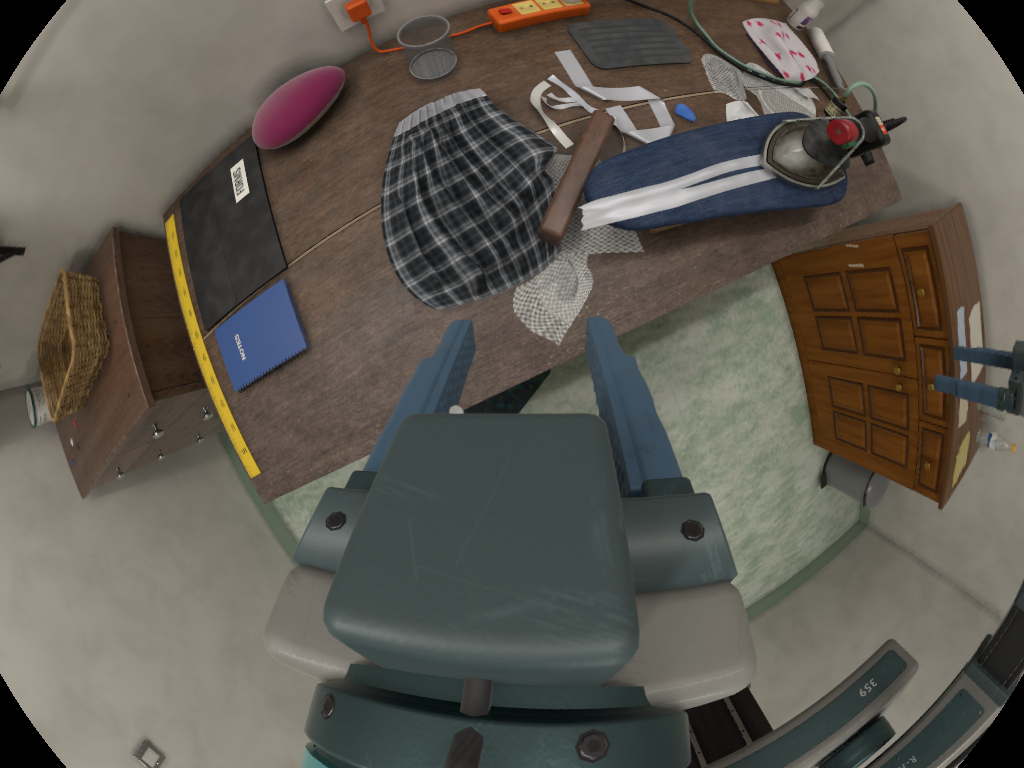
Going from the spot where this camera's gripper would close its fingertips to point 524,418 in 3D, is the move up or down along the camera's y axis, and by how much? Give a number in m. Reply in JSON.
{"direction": "down", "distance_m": 0.029}

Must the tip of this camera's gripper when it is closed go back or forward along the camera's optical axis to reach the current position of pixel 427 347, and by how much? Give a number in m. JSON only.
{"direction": "forward", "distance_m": 0.338}

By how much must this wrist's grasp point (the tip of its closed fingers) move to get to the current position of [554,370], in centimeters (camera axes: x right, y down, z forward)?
(14.8, -2.6, 113.0)

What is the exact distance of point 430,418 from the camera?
51mm

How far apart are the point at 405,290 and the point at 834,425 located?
71.11 inches

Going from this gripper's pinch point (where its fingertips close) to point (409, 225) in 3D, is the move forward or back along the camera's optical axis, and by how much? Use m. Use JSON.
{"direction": "forward", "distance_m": 0.282}

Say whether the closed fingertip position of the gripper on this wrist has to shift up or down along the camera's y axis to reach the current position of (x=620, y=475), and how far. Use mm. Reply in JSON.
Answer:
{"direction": "down", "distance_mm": 47}

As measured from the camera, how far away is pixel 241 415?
1.707 ft

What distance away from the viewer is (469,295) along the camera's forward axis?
0.488 meters

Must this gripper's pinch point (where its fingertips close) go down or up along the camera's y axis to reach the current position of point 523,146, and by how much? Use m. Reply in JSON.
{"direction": "up", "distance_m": 0.311}

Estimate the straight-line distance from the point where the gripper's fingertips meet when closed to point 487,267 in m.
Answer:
0.339

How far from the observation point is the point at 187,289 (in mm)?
477

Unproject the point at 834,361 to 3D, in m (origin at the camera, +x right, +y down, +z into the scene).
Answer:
(1.353, -0.094, 1.051)

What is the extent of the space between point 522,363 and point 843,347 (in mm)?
1385

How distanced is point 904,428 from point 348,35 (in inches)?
76.25

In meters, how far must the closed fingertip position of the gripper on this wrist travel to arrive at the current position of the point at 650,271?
0.406

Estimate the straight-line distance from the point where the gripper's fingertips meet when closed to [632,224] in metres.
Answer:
0.308

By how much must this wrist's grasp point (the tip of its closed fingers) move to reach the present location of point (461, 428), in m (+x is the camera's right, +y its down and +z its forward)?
(-0.015, 0.030, -0.118)

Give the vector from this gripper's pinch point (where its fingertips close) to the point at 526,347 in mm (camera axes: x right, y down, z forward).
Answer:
(12, -28, 339)

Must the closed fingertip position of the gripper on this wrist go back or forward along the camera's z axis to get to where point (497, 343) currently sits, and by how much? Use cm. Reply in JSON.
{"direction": "forward", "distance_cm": 33.8}
